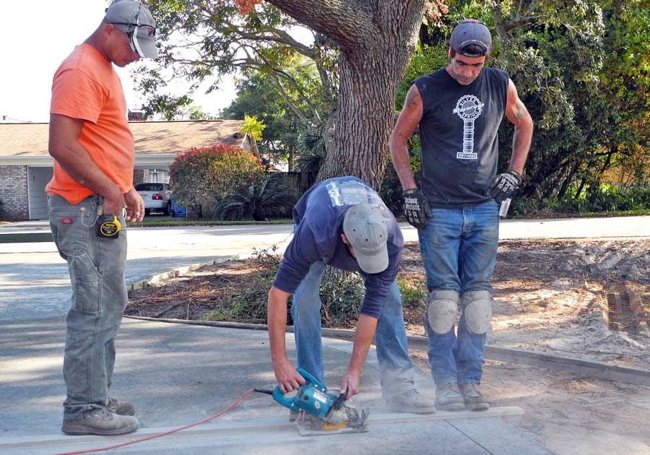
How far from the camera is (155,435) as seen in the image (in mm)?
3711

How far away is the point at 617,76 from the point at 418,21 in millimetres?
18405

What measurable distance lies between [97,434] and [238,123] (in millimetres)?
32026

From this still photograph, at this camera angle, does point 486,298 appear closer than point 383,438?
No

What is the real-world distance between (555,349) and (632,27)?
60.8 ft

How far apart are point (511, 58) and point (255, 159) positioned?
12.9 meters

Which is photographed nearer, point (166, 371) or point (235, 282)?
point (166, 371)

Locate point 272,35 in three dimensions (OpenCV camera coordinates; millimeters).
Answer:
(-1991, -7291, 25922)

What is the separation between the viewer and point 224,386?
472 cm

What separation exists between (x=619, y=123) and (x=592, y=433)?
22420 mm

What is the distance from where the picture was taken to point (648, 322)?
6586 mm

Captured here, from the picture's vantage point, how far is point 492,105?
173 inches

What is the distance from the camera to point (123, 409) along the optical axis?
4008mm

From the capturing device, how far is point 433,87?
435 cm

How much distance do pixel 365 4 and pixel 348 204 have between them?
3.67 m

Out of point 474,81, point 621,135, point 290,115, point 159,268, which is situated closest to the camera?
point 474,81

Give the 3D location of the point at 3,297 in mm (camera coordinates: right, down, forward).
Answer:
(-3938, 862, 8344)

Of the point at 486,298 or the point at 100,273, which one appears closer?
the point at 100,273

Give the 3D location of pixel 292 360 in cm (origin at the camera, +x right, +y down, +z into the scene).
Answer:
(-25, 103, 529)

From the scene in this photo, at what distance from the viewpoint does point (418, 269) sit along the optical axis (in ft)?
32.9

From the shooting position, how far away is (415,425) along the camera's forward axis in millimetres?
3949

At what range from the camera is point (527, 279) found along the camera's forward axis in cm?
910

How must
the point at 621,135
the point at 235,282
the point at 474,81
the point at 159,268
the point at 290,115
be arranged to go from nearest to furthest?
the point at 474,81 < the point at 235,282 < the point at 159,268 < the point at 621,135 < the point at 290,115
